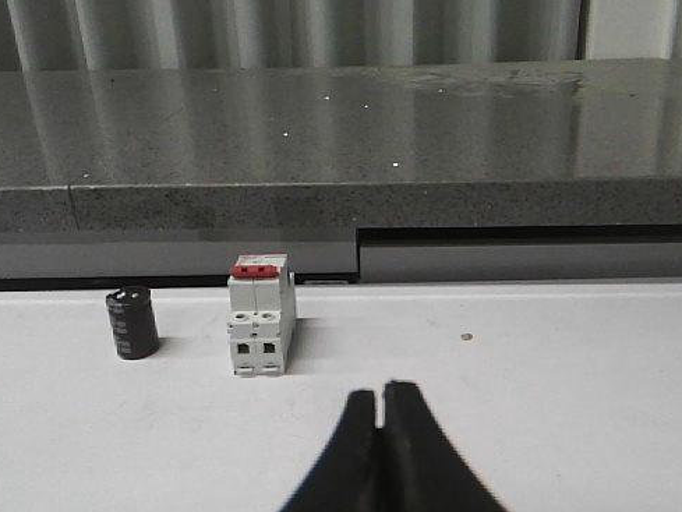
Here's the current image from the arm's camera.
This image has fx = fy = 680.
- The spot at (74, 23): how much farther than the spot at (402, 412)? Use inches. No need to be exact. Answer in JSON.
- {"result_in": 39}
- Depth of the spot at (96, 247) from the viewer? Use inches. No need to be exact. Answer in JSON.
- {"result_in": 24}
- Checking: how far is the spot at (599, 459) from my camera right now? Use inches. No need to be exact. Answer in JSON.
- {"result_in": 15}
